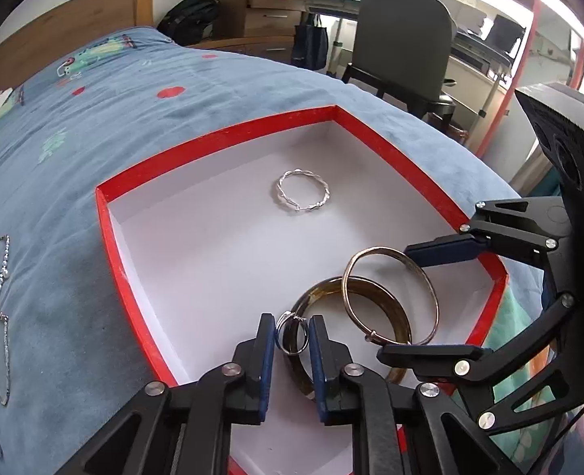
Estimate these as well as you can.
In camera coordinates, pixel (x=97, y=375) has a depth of 0.084 m.
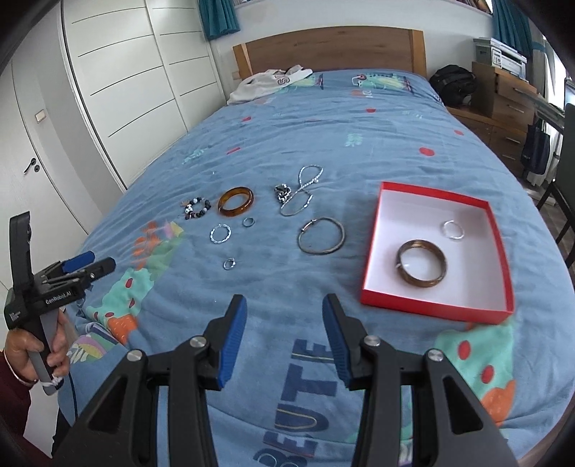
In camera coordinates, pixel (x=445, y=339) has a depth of 0.184 m.
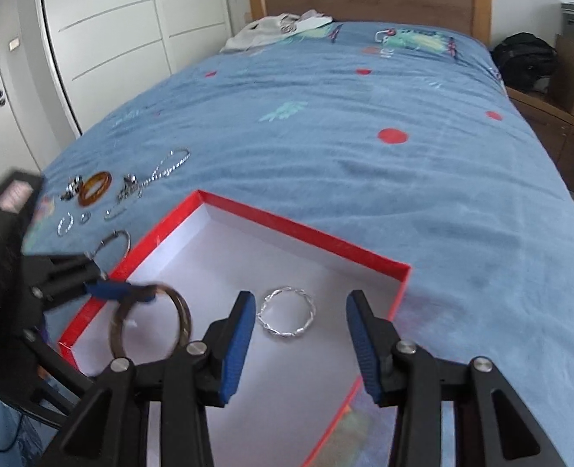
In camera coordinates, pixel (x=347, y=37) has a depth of 0.960 m.
